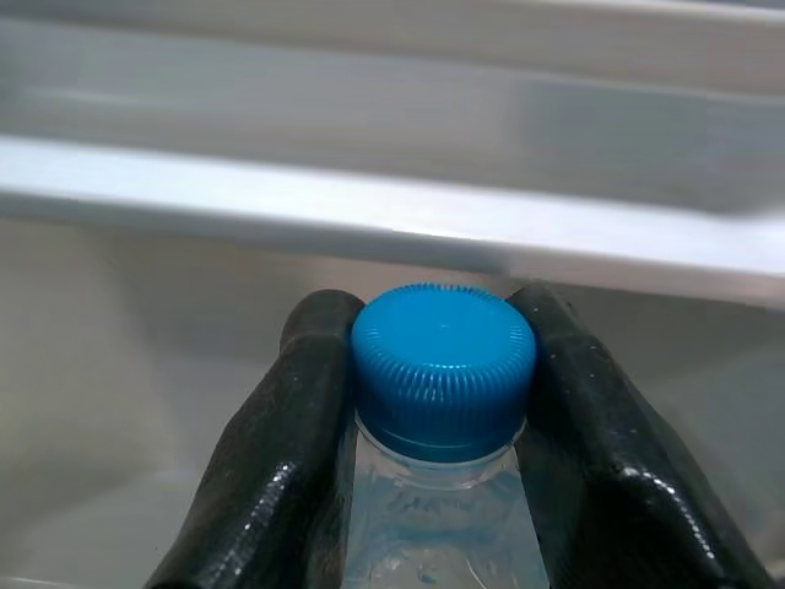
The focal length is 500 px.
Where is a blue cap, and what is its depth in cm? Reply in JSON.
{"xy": [445, 352], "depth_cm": 7.4}
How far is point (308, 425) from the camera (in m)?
0.060
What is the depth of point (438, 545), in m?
0.095
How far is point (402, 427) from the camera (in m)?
0.074
